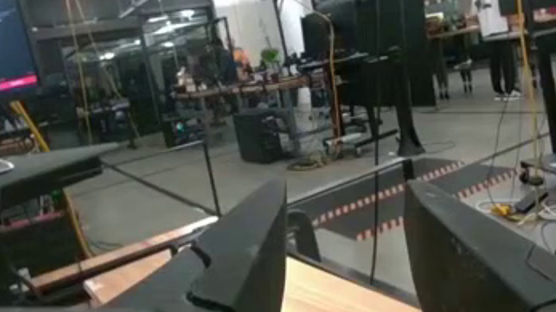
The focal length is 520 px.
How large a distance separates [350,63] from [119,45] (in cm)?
245.6

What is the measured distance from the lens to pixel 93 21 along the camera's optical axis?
5.249 meters

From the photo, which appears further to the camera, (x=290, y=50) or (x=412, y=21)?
(x=290, y=50)

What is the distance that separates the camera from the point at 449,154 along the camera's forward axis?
4245 millimetres

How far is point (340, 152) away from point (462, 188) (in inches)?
64.15

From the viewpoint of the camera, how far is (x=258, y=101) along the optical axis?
561.8 centimetres

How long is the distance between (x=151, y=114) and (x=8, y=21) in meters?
4.645

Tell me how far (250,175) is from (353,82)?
49.50 inches

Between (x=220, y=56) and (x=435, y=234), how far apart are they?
5688 millimetres

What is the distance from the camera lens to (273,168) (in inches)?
192.03

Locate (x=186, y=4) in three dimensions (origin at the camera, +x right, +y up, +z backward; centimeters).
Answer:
(-97.5, 163.4, -552.2)

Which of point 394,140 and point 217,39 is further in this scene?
point 217,39

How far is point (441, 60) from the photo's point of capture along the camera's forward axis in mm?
5380

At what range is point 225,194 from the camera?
14.382 ft

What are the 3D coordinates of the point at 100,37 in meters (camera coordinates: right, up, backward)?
(-1.812, 1.217, -5.326)

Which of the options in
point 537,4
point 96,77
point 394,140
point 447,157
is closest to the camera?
point 537,4

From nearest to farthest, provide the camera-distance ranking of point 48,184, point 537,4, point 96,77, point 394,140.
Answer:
point 48,184 < point 537,4 < point 394,140 < point 96,77

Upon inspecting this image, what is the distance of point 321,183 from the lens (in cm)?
419.2

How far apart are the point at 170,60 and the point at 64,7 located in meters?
1.145

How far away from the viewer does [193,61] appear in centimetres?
562.7

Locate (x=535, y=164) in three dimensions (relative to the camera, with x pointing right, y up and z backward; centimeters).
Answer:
(161.1, -5.0, -319.0)

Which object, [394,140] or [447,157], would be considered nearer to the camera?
[447,157]

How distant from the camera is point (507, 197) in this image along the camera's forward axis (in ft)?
10.295
